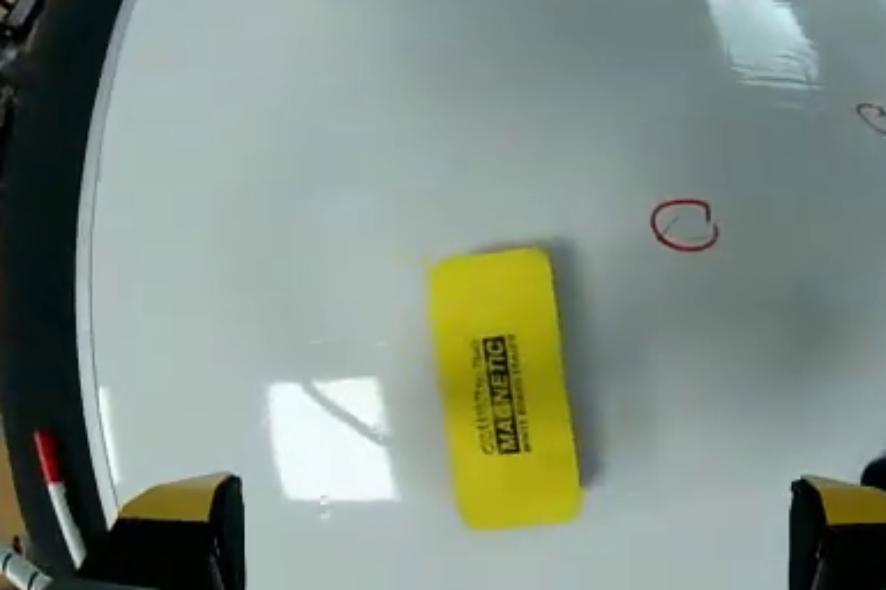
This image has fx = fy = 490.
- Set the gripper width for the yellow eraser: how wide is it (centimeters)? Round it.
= 5
